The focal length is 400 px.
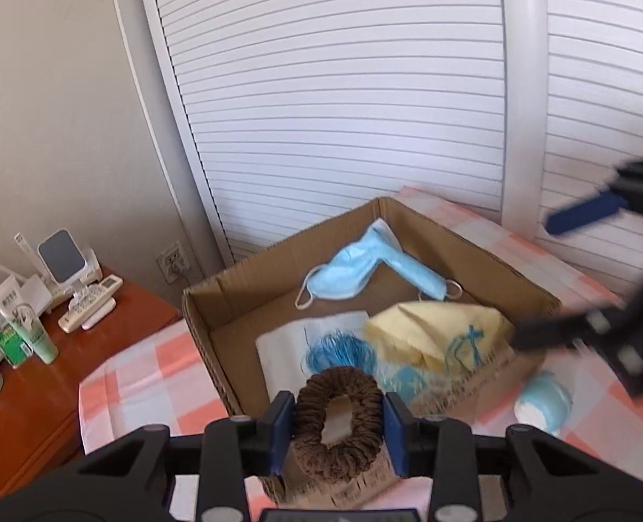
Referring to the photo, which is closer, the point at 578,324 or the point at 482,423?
the point at 578,324

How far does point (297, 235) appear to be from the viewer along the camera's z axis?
426 millimetres

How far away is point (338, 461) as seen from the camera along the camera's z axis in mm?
119

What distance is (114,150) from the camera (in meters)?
0.82

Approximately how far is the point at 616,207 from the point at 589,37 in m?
0.27

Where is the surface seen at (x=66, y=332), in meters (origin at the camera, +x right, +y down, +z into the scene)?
(-0.419, 0.104, 0.549)

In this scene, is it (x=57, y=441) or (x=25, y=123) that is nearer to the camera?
(x=57, y=441)

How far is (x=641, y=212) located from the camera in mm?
167

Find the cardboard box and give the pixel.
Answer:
(482, 247)

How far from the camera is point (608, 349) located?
0.11 m

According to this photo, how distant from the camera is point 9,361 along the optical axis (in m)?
0.52

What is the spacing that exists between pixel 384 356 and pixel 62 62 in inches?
34.02

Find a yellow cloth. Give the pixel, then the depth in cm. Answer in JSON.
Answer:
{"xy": [434, 335], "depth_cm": 33.5}

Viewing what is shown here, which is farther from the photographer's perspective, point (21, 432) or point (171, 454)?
point (21, 432)

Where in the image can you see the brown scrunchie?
[339, 430]

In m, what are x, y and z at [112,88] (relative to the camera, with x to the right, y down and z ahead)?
(-0.477, -0.407, 0.763)

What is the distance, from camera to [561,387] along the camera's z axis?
25.0 cm

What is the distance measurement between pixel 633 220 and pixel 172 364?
57.3 cm

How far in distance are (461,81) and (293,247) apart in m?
0.32

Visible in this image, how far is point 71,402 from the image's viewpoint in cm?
45.0
